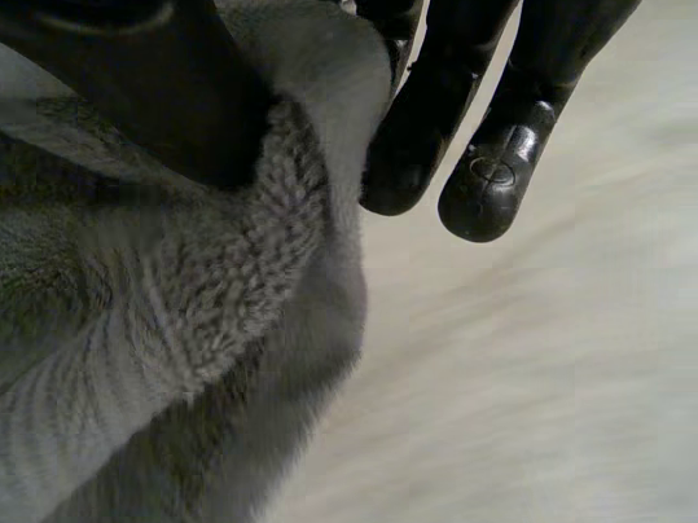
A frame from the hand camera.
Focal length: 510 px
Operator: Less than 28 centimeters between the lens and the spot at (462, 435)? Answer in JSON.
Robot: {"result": false}
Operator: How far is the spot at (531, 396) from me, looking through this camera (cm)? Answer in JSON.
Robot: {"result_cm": 58.6}
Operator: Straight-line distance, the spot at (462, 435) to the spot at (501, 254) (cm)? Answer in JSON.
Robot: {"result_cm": 23.3}
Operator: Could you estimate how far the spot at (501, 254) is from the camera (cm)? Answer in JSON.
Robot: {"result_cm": 66.6}
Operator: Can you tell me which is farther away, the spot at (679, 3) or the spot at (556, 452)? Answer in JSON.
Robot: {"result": "spot at (679, 3)"}
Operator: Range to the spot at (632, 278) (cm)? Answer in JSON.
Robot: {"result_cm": 63.8}
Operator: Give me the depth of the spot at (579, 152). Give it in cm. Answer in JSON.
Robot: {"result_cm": 72.1}
